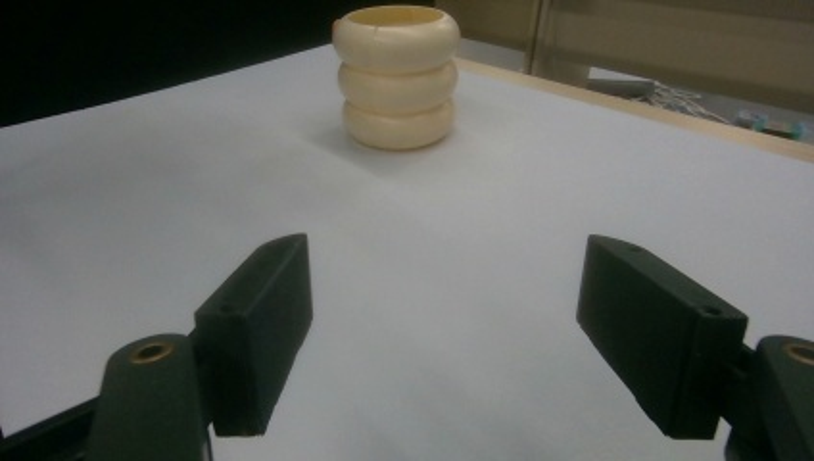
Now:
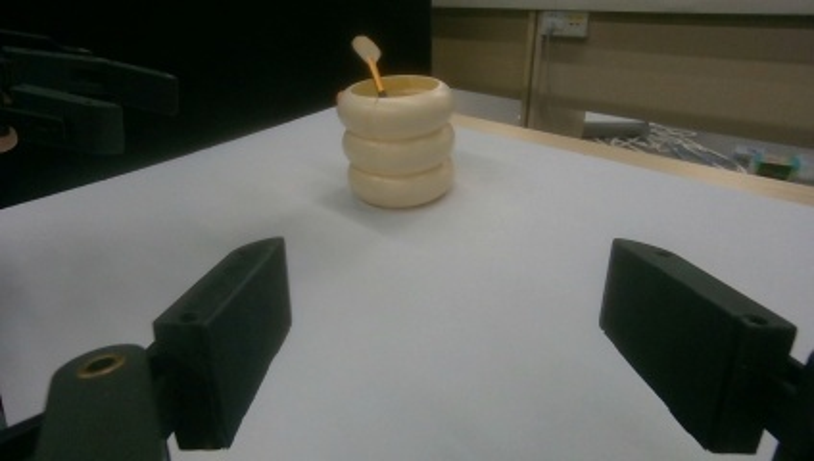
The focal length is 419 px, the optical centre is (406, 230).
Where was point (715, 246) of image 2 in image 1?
[718, 201]
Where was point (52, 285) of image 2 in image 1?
[30, 214]
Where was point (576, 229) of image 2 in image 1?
[578, 178]
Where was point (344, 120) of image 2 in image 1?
[340, 51]
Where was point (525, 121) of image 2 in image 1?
[528, 72]
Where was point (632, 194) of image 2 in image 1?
[637, 146]
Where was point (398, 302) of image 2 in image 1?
[391, 243]
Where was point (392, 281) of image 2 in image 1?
[386, 222]
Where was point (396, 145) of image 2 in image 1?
[395, 80]
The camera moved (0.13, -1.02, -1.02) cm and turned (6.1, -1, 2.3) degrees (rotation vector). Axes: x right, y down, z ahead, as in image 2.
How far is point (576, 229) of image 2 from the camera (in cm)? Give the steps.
In image 1: (578, 178)
Lens distortion: small
With the camera's turn undone = (578, 178) rotated by (-6.1, 1, -2.3) degrees = (584, 216)
Shift in y = 216 - 229 = -13 px
Pixels from centre = 216 - 230 = -14 px
Depth = (focal length * move down - pixels from centre * move ahead) / shift = (419 * (-1.02) - (-14) * (-1.02)) / (-13) = (-427.38 - 14.28) / (-13) = -441.66 / (-13) = 34.0 cm
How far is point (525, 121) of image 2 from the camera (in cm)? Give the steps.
In image 1: (528, 72)
Lens distortion: small
With the camera's turn undone = (528, 72) rotated by (-6.1, 1, -2.3) degrees = (526, 116)
Shift in y = 116 - 121 = -5 px, too small to triangulate
Estimated depth: about 150.3 cm
